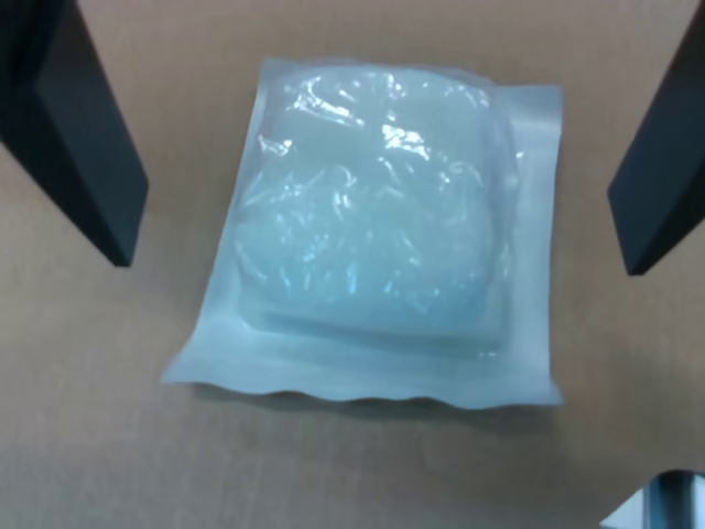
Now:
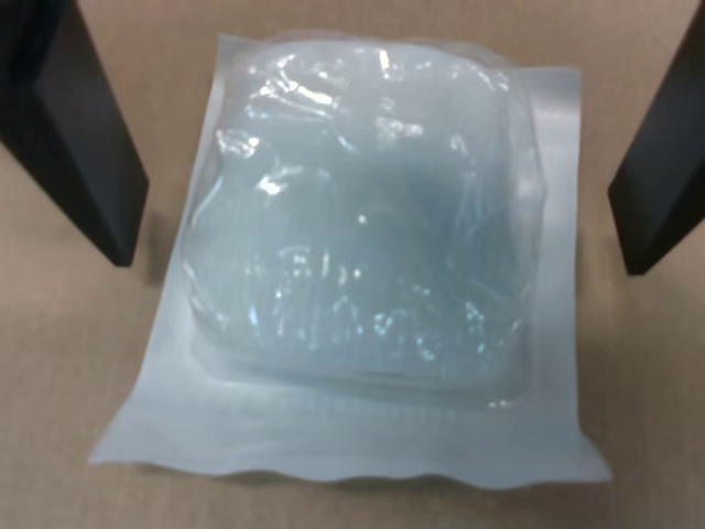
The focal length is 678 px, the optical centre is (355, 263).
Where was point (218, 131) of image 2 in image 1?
[260, 135]
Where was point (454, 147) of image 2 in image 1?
[445, 149]
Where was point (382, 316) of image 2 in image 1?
[385, 277]
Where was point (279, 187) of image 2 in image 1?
[306, 179]
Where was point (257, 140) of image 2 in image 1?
[290, 142]
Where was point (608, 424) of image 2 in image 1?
[572, 375]
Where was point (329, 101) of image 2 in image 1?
[347, 113]
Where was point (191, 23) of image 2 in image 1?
[240, 50]
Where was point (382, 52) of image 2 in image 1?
[389, 76]
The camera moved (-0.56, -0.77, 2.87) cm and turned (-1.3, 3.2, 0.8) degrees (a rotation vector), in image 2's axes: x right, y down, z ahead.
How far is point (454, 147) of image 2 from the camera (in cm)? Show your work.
In image 1: (445, 149)
Lens distortion: small
With the camera's turn undone = (445, 149) rotated by (1.3, -3.2, -0.8) degrees = (405, 133)
Shift in x = 405 − 454 = -49 px
Pixels from centre = 405 − 355 = 50 px
Depth = (focal length × move right − pixels from centre × move ahead) ÷ shift = (678 × (-0.56) − 50 × 2.87) ÷ (-49) = (-379.68 − 143.5) ÷ (-49) = -523.18 ÷ (-49) = 10.7 cm
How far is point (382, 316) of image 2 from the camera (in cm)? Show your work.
In image 1: (385, 277)
Lens distortion: small
With the camera's turn undone = (385, 277) rotated by (1.3, -3.2, -0.8) degrees = (347, 261)
Shift in y = 261 − 316 = -55 px
Pixels from centre = 261 − 263 = -2 px
Depth = (focal length × move down − pixels from centre × move ahead) ÷ shift = (678 × (-0.77) − (-2) × 2.87) ÷ (-55) = (-522.06 − (-5.74)) ÷ (-55) = -516.32 ÷ (-55) = 9.4 cm
